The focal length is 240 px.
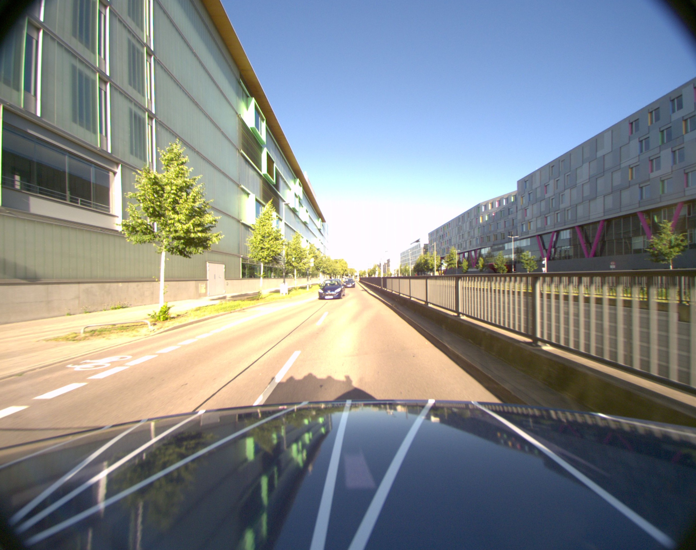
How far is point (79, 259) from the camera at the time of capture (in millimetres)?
10346

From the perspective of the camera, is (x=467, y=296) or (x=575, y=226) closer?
(x=467, y=296)

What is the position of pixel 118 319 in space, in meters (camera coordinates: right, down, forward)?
(-9.38, 1.71, 9.92)

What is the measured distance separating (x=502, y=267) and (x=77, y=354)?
6860 centimetres

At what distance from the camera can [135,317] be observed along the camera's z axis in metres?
10.6

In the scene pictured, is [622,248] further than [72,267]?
Yes

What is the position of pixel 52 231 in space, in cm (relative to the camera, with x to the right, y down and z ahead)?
(-1144, -177, 942)

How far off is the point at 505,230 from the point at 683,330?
3298 inches

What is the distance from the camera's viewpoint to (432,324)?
7.08 metres

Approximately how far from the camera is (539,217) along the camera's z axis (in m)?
60.3

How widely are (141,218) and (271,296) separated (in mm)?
13273

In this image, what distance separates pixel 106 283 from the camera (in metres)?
11.3

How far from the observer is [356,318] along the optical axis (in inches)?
400

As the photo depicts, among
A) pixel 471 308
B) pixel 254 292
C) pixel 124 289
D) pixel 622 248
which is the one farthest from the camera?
pixel 622 248

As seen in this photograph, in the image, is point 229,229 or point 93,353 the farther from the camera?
point 229,229

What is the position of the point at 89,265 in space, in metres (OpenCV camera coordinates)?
(-11.39, -0.55, 10.72)

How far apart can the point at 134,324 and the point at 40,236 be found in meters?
4.72

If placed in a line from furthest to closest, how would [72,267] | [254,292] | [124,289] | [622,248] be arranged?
1. [622,248]
2. [254,292]
3. [124,289]
4. [72,267]

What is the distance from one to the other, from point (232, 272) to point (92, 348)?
57.3 feet

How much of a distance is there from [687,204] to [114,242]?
63869mm

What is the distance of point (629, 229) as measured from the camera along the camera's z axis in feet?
137

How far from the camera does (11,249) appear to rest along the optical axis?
27.2 feet

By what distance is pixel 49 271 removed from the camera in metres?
9.34
